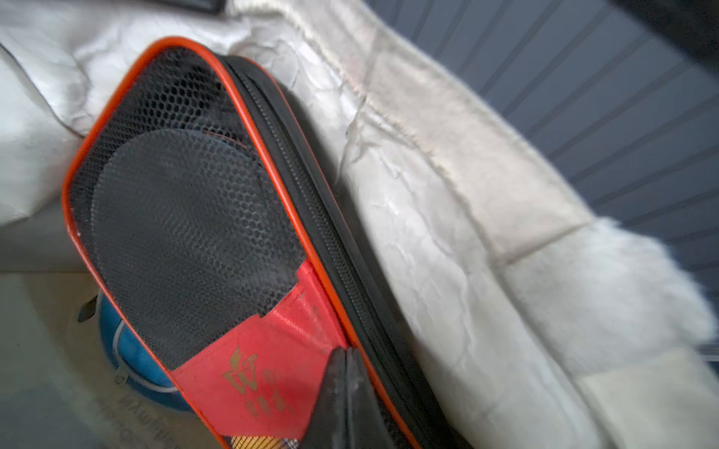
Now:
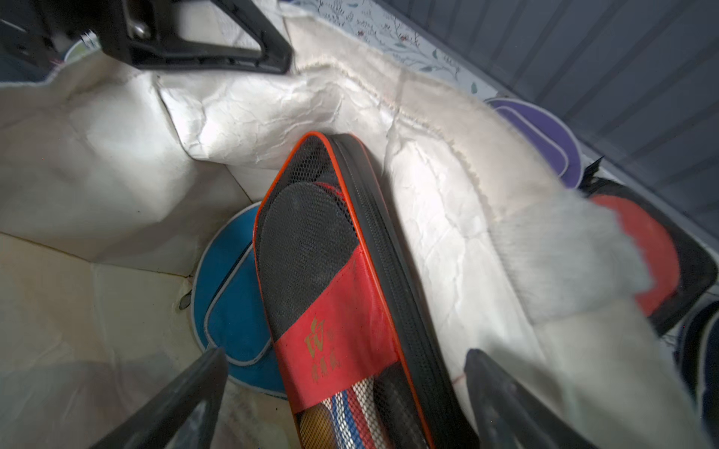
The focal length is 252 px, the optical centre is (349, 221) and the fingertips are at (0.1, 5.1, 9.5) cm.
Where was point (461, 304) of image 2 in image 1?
[475, 347]
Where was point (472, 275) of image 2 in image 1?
[483, 316]
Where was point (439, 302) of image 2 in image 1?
[446, 343]
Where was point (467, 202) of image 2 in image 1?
[460, 229]
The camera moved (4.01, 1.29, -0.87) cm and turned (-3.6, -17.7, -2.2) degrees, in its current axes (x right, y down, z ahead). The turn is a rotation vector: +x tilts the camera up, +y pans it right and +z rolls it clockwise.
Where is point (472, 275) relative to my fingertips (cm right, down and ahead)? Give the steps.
In image 1: (483, 316)
Lens distortion: small
Without the rotation = (483, 316) rotated by (3.6, 17.7, 2.2) degrees = (596, 328)
Disparity in x = 596 − 472 = 124 px
Pixels from centre = 596 − 349 = 247 px
Depth = (focal length × move right − pixels from centre × move ahead) ÷ disparity = (252 × 4.01 − 247 × (-0.87)) ÷ 124 = (1010.52 − (-214.89)) ÷ 124 = 1225.41 ÷ 124 = 9.9 cm
Right of the camera = (x − centre x) × depth ÷ focal length = (472 − 349) × 9.9 ÷ 252 = 4.8 cm
Down from the camera = (y − centre y) × depth ÷ focal length = (275 − 221) × 9.9 ÷ 252 = 2.1 cm
Offset = (right, down, depth) − fingertips = (4.8, 2.1, 9.9) − (0.1, 5.1, 9.5) = (4.7, -3.0, 0.4) cm
Would the fingertips close on that exact spot? no
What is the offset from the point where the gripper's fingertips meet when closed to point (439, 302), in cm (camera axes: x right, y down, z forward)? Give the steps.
In image 1: (446, 343)
Lens distortion: small
Without the rotation = (446, 343) rotated by (3.6, 17.7, 2.2) degrees = (540, 350)
Disparity in x = 540 − 439 = 101 px
Pixels from centre = 540 − 349 = 191 px
Depth = (focal length × move right − pixels from centre × move ahead) ÷ disparity = (252 × 4.01 − 191 × (-0.87)) ÷ 101 = (1010.52 − (-166.17)) ÷ 101 = 1176.69 ÷ 101 = 11.7 cm
Right of the camera ≈ 4.2 cm
Down from the camera ≈ 3.5 cm
Offset = (right, down, depth) − fingertips = (4.2, 3.5, 11.7) − (0.1, 5.1, 9.5) = (4.1, -1.6, 2.2) cm
Would the fingertips close on that exact spot? no
